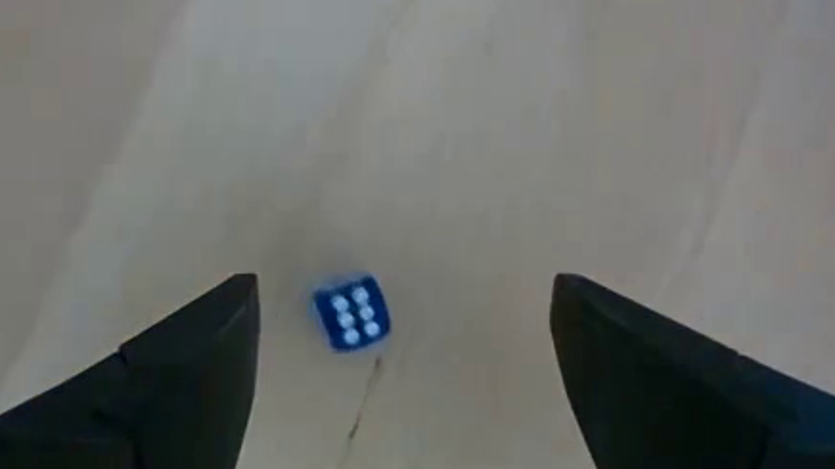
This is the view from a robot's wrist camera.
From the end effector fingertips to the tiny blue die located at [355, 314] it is 4 centimeters.
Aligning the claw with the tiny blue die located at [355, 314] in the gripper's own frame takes 1 centimeter left and 2 centimeters down.
